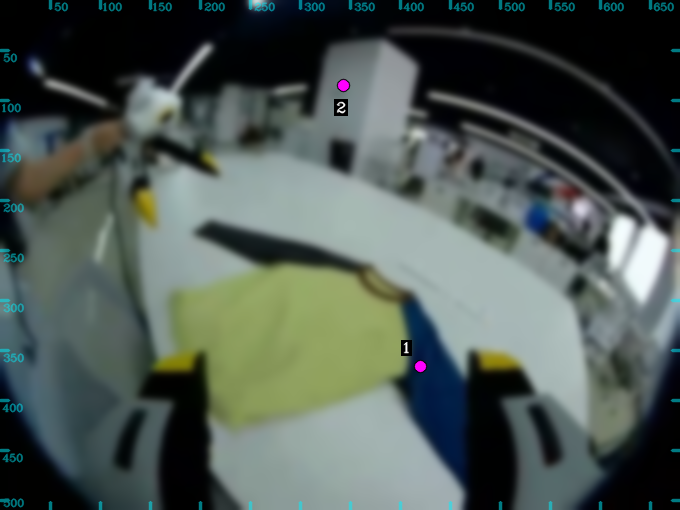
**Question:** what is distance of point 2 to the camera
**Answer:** About 2.55 meters

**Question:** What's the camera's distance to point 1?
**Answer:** About 0.31 meters

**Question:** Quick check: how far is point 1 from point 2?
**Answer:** About 3.43 meters

